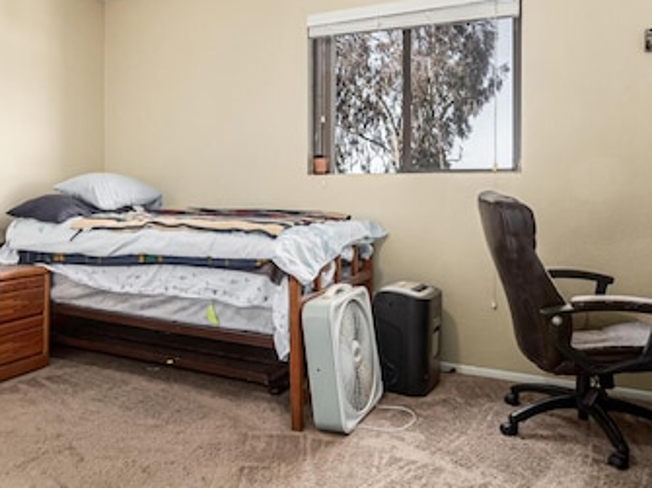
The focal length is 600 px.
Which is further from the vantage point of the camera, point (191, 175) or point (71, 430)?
point (191, 175)

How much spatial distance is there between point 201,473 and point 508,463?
116 centimetres

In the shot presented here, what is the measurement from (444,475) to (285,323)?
845mm

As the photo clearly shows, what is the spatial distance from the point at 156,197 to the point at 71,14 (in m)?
1.51

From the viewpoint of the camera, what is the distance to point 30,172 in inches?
150

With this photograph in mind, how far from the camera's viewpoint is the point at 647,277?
330cm

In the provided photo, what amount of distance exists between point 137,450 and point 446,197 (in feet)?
7.16

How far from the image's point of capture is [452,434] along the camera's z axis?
2753 millimetres

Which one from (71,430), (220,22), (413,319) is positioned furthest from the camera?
(220,22)

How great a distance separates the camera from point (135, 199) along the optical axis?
3956mm

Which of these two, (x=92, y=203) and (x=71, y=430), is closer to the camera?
(x=71, y=430)

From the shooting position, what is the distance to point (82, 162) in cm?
430

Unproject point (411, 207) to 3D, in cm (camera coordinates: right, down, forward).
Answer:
(49, -23, 370)

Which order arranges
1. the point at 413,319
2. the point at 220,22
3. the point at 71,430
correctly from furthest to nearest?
the point at 220,22, the point at 413,319, the point at 71,430

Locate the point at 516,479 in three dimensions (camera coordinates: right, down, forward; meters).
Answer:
(0.66, 0.83, 2.38)

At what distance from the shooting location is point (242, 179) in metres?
4.11

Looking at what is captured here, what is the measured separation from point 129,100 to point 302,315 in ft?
8.78

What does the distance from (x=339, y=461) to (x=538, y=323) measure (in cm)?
95

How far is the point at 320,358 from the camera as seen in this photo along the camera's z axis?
2.61 meters

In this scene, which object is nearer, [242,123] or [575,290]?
[575,290]

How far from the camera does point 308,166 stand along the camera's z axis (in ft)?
12.9

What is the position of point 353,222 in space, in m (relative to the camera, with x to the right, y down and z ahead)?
(0.14, -0.13, 3.50)

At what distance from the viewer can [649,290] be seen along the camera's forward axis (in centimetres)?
330
